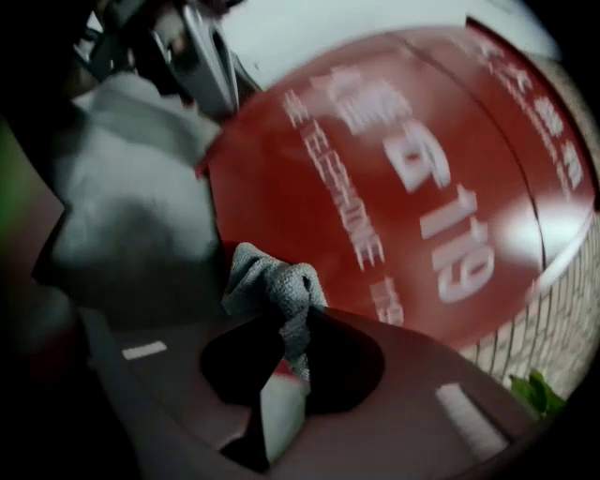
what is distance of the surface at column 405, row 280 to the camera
8.3 centimeters
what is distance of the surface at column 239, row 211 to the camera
15.3 centimeters
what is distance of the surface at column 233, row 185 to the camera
15.8 centimeters
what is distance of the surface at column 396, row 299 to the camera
8.5 centimeters
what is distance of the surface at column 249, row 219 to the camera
14.6 centimeters
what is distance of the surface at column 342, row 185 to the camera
10.3 centimeters
